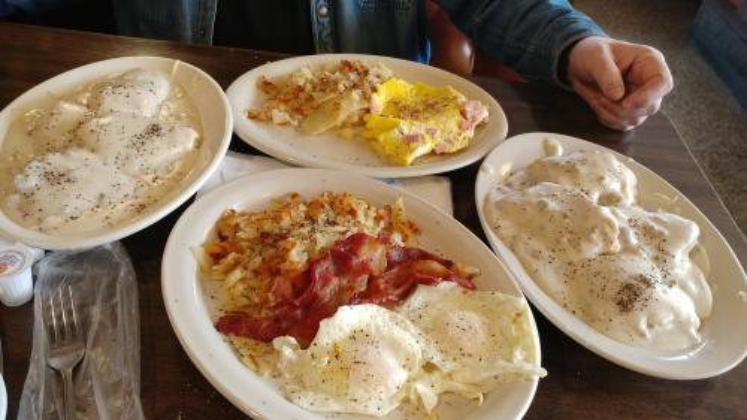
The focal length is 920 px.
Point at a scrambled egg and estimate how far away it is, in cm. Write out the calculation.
Pixel: (420, 120)
Edges: (366, 123), (486, 117)
Size in pixels = sqrt((486 - 366)**2 + (123 - 117)**2) = 120 px
Actual size ~ 12.1 cm
Depth = focal length * actual size / size in pixels = 920 * 12.1 / 120 = 92.8 cm
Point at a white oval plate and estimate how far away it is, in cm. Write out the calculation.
Pixel: (357, 147)
Edges: (235, 117), (507, 132)
Size in pixels = sqrt((507 - 235)**2 + (132 - 117)**2) = 272 px
Actual size ~ 26.9 cm
Depth = focal length * actual size / size in pixels = 920 * 26.9 / 272 = 91.0 cm
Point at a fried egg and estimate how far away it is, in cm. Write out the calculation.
Pixel: (353, 362)
Edges: (281, 381), (423, 344)
Size in pixels = sqrt((423 - 281)**2 + (381 - 344)**2) = 147 px
Actual size ~ 11.0 cm
Depth = focal length * actual size / size in pixels = 920 * 11.0 / 147 = 68.8 cm
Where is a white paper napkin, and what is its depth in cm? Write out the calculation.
Pixel: (263, 163)
Edges: (218, 166), (448, 190)
Size in pixels = sqrt((448 - 218)**2 + (190 - 166)**2) = 231 px
Actual size ~ 21.9 cm
Depth = focal length * actual size / size in pixels = 920 * 21.9 / 231 = 87.2 cm
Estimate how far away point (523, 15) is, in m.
1.081
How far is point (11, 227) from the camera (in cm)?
72.5
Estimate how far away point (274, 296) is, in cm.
73.2
